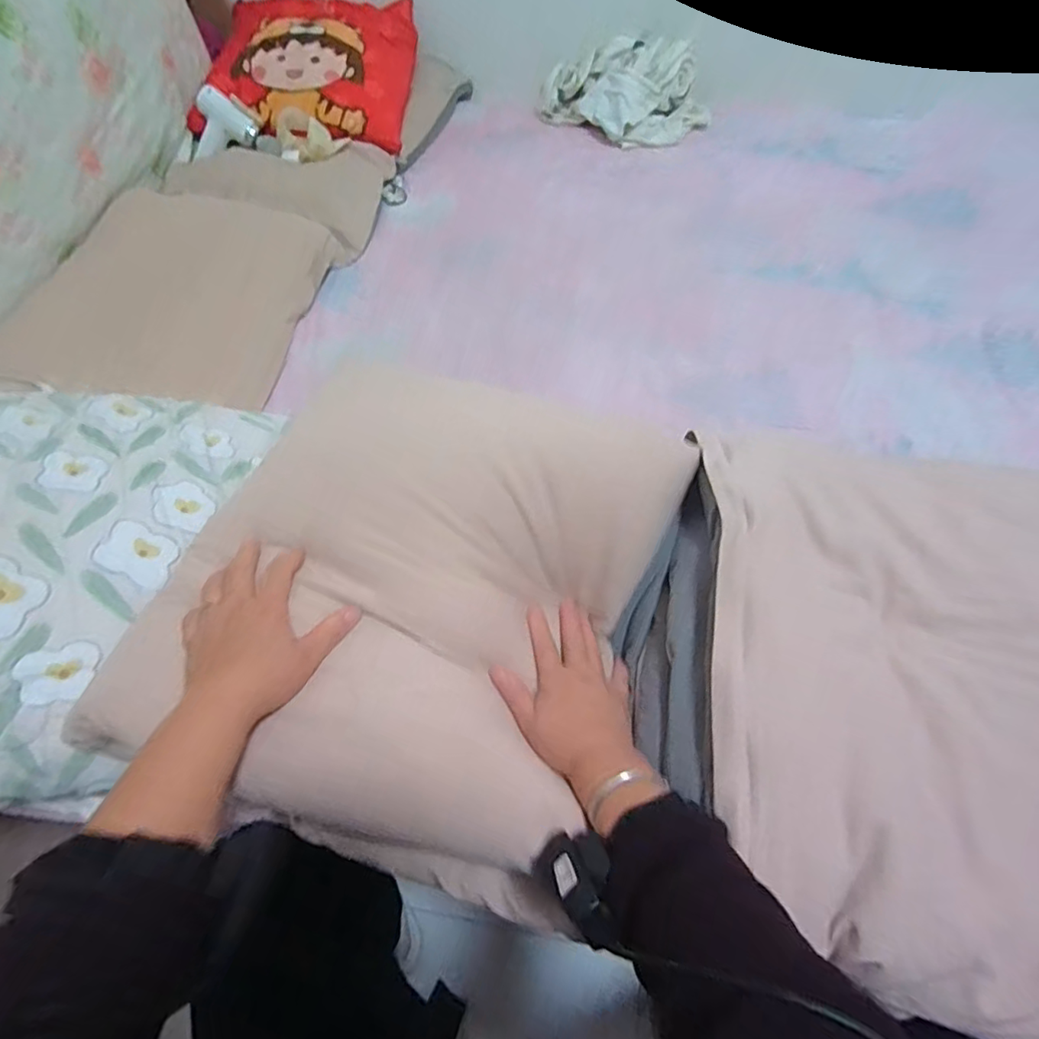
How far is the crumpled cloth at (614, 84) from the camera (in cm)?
114.8
